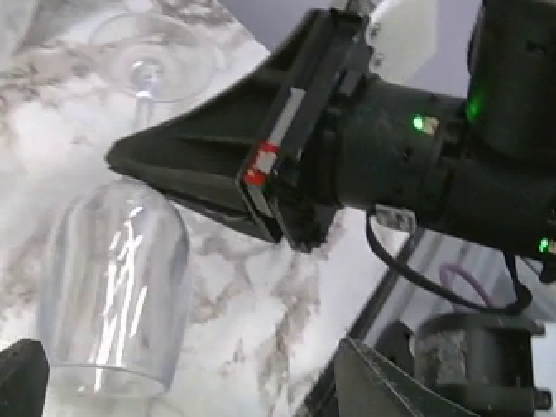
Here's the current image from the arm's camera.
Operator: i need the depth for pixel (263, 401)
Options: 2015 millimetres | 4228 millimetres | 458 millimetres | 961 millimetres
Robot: 458 millimetres
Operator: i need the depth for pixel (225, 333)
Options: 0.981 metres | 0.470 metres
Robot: 0.470 metres
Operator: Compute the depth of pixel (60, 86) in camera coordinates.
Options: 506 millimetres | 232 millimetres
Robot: 506 millimetres
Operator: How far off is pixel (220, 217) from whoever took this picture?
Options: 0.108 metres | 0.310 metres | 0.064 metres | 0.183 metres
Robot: 0.310 metres
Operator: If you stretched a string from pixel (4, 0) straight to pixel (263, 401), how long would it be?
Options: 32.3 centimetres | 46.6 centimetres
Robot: 32.3 centimetres
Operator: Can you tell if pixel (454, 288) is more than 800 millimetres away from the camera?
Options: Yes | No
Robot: No
